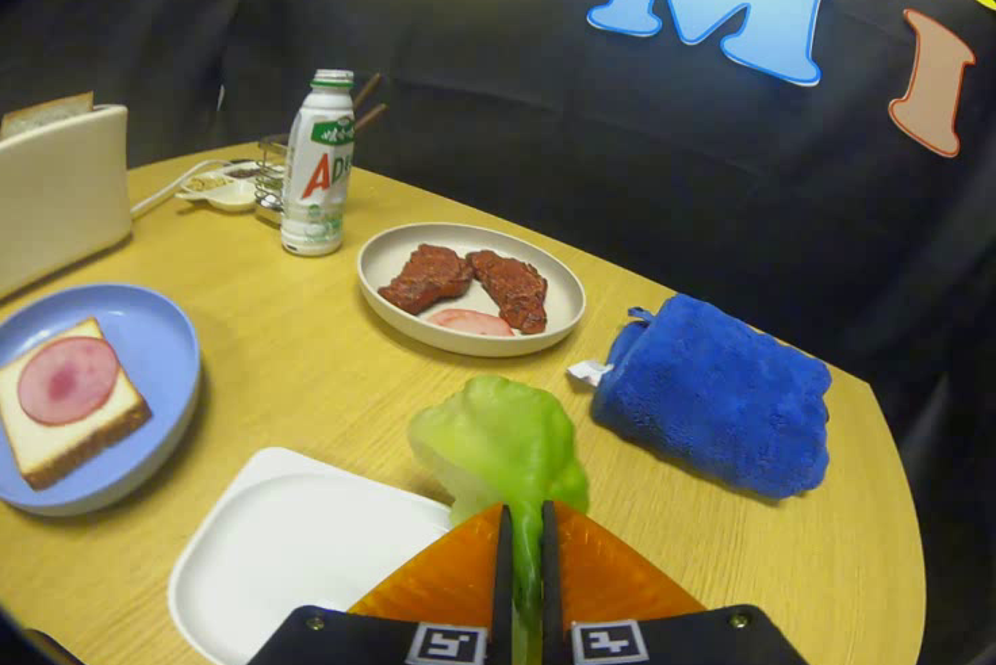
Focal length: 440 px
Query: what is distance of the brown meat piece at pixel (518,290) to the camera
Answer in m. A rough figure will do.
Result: 0.39
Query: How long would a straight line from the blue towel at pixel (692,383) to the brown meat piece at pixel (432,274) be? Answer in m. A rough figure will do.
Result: 0.24
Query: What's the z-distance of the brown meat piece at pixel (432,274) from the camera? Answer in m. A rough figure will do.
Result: 0.38
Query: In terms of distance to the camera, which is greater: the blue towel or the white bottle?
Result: white bottle
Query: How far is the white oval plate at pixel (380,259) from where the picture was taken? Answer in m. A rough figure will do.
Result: 0.40
